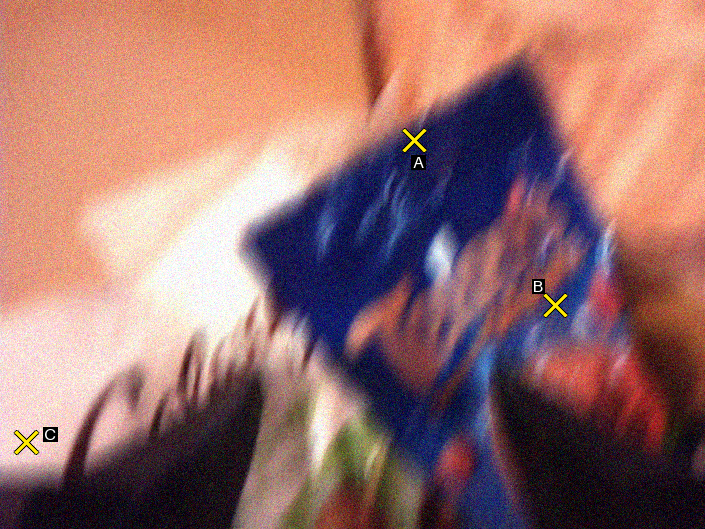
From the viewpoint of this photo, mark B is 147 millimeters away.
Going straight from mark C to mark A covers 130 millimeters.
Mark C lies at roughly 131 millimeters from the camera.
